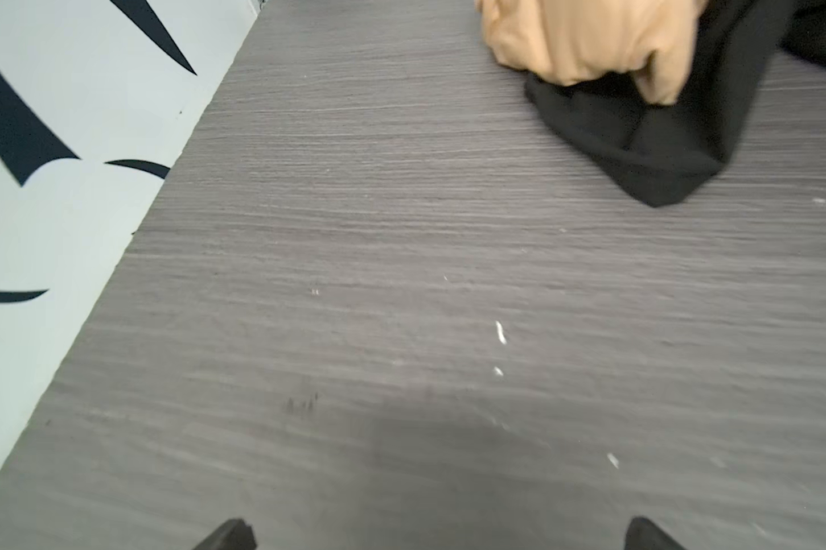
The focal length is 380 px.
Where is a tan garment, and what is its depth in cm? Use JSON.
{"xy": [568, 41], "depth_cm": 20.5}
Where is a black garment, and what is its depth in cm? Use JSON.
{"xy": [660, 150], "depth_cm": 19.0}
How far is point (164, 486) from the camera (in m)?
0.18
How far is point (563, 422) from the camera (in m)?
0.16
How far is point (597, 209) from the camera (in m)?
0.20
